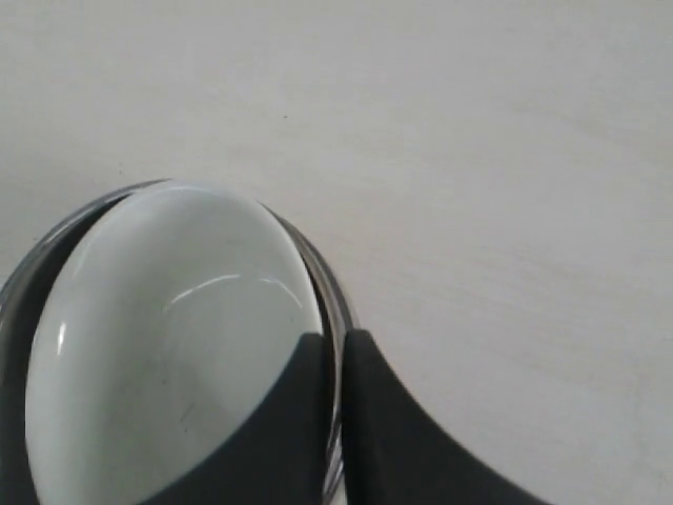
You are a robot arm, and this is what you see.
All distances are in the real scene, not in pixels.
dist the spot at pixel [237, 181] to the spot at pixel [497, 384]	16 centimetres
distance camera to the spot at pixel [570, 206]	23 centimetres
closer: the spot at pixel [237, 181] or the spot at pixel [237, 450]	The spot at pixel [237, 450]
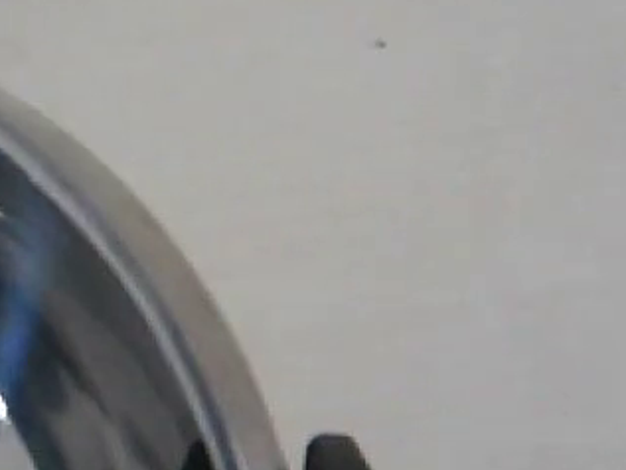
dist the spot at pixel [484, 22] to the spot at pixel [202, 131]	7 centimetres
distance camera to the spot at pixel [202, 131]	24 centimetres
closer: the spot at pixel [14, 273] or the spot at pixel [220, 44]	The spot at pixel [14, 273]
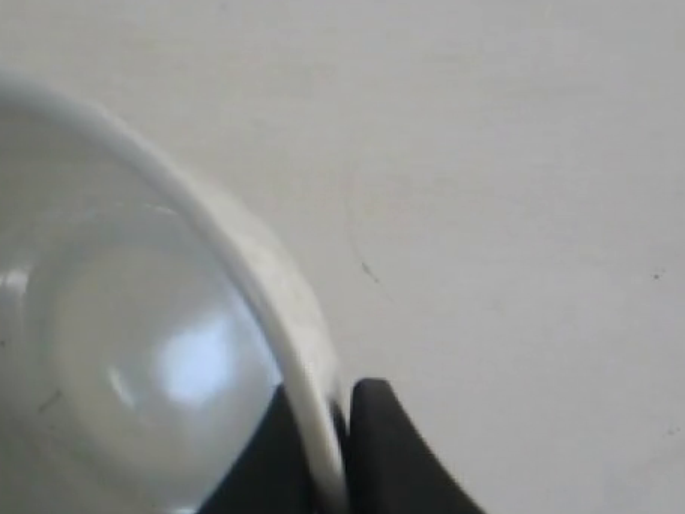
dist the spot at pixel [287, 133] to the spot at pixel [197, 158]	3 centimetres
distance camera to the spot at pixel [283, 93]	21 centimetres
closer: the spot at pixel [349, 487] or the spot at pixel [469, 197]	The spot at pixel [349, 487]
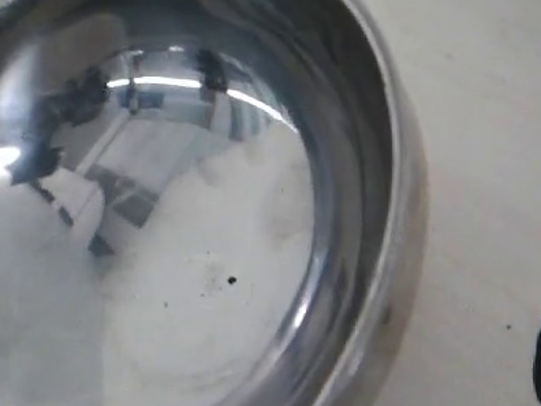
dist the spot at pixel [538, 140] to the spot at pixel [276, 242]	7 centimetres
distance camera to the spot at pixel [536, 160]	16 centimetres
